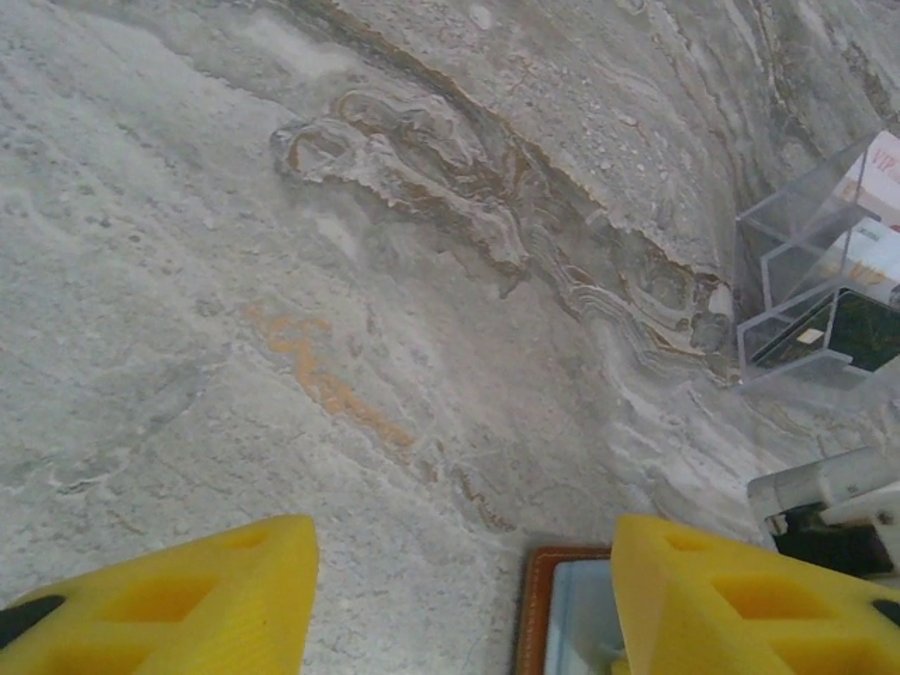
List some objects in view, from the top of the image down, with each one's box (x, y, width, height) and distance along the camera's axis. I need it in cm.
clear acrylic card holder: [733, 134, 167, 277]; 25.5 cm
dark green card: [751, 288, 149, 83]; 26.0 cm
brown leather tray: [515, 546, 95, 129]; 20.7 cm

